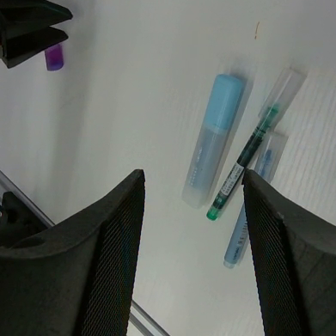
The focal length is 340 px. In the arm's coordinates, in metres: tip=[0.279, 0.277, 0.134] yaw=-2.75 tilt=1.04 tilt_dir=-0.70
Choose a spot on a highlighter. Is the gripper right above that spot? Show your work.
Highlighter: at (215, 139)
Spot straight below the gripper: (299, 159)
Gap right in the picture ≈ -0.064 m
Gap up in the picture ≈ 0.015 m
Picture right, in the arm's axes = (cos(yaw), sin(yaw)) = (cos(-2.75), sin(-2.75)) = (-0.924, -0.382)
Picture up, in the arm's axes = (-sin(yaw), cos(yaw)) = (0.382, -0.924)
Move = gap right · picture right + gap up · picture up = -0.064 · (-0.924, -0.382) + 0.015 · (0.382, -0.924) = (0.065, 0.011) m
New position = tip + move = (0.279, 0.277) + (0.065, 0.011) = (0.344, 0.288) m
Distance to move = √(0.065² + 0.011²) = 0.066 m
Lined up (within 0.02 m)? 0.066 ≥ 0.02, so no
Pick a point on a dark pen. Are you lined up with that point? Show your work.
Dark pen: at (246, 160)
Spot straight below the gripper: (299, 159)
Gap right in the picture ≈ -0.039 m
Gap up in the picture ≈ -0.001 m
Picture right, in the arm's axes = (cos(yaw), sin(yaw)) = (cos(-2.75), sin(-2.75)) = (-0.924, -0.382)
Picture up, in the arm's axes = (-sin(yaw), cos(yaw)) = (0.382, -0.924)
Move = gap right · picture right + gap up · picture up = -0.039 · (-0.924, -0.382) + (-0.001) · (0.382, -0.924) = (0.036, 0.016) m
New position = tip + move = (0.279, 0.277) + (0.036, 0.016) = (0.315, 0.293) m
Distance to move = √(0.036² + 0.016²) = 0.039 m
Lined up (within 0.02 m)? 0.039 ≥ 0.02, so no
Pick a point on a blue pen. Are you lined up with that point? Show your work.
Blue pen: at (237, 242)
Spot straight below the gripper: (299, 159)
Gap right in the picture ≈ -0.049 m
Gap up in the picture ≈ -0.069 m
Picture right, in the arm's axes = (cos(yaw), sin(yaw)) = (cos(-2.75), sin(-2.75)) = (-0.924, -0.382)
Picture up, in the arm's axes = (-sin(yaw), cos(yaw)) = (0.382, -0.924)
Move = gap right · picture right + gap up · picture up = -0.049 · (-0.924, -0.382) + (-0.069) · (0.382, -0.924) = (0.019, 0.082) m
New position = tip + move = (0.279, 0.277) + (0.019, 0.082) = (0.298, 0.359) m
Distance to move = √(0.019² + 0.082²) = 0.084 m
Lined up (within 0.02 m)? 0.084 ≥ 0.02, so no
